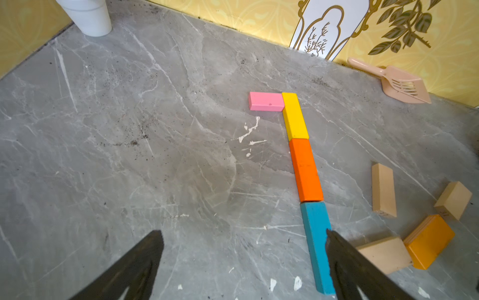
[request] Grasp planning: width of the orange block at 310,191? Answer in cm.
[reply] 3.2
[request] How much length does the tan block at 383,180 have? Answer in cm.
[reply] 7.6
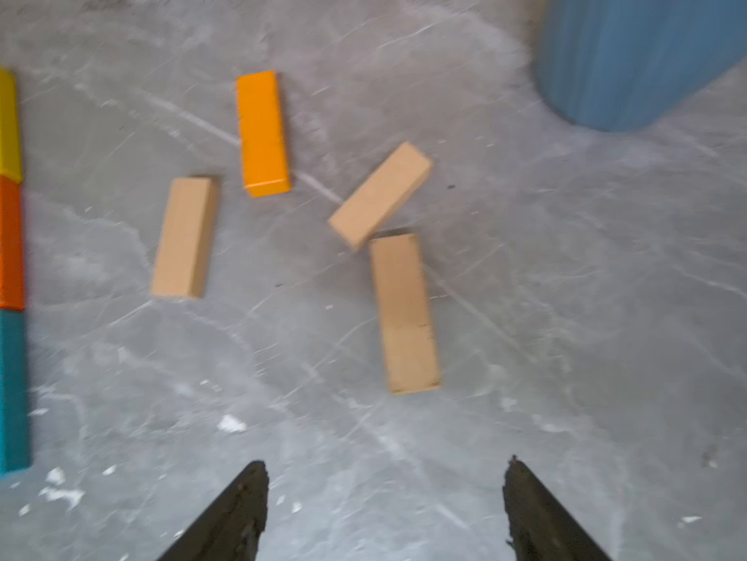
[request] Grasp planning: width of the yellow block at 267,178? Answer in cm.
[reply] 3.0
[request] How much length does the yellow block at 267,178 have? Answer in cm.
[reply] 8.6
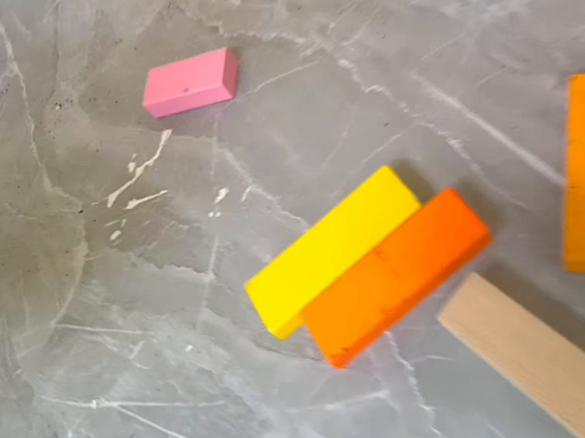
[request] Grasp planning: width of the orange bar at 443,234? Answer in cm.
[reply] 3.0
[request] How much length does the orange bar at 443,234 have? Answer in cm.
[reply] 8.8
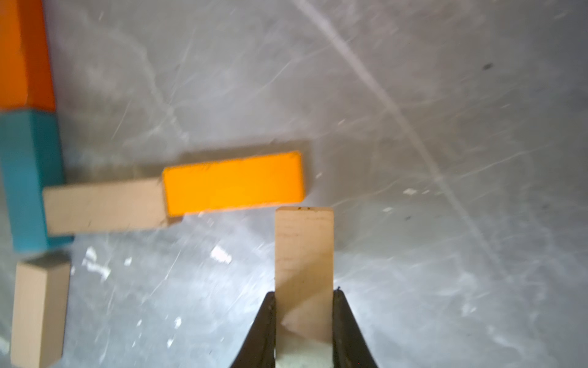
[request] How much length does the lighter orange bar at 254,182 have? Answer in cm.
[reply] 8.8
